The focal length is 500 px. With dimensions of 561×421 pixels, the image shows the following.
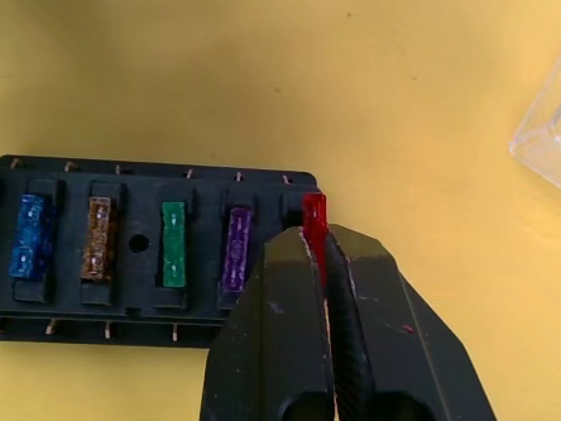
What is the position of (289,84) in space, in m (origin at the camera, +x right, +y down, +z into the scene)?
(0.003, -0.041, 0.162)

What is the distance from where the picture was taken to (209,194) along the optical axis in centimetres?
13.0

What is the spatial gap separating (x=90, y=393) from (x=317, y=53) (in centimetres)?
12.4

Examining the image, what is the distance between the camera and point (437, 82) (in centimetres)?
16.8

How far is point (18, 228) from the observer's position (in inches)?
4.61

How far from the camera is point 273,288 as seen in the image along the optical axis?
0.235ft

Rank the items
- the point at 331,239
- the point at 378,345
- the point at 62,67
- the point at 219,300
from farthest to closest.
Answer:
the point at 62,67 → the point at 219,300 → the point at 331,239 → the point at 378,345

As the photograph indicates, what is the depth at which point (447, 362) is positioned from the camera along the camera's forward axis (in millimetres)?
65

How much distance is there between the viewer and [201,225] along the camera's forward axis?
0.419ft

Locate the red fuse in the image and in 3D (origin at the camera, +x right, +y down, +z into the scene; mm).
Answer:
[313,213], at (7, 1, 105)

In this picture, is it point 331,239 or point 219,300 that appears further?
point 219,300

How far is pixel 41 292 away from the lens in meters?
0.117

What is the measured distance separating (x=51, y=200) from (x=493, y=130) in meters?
0.137

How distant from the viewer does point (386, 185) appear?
0.160 metres

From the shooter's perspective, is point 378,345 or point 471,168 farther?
point 471,168

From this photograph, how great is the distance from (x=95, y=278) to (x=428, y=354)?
81mm

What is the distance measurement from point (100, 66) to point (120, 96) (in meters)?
0.012

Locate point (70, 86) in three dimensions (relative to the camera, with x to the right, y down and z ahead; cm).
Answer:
(-6.5, -3.8, 15.2)
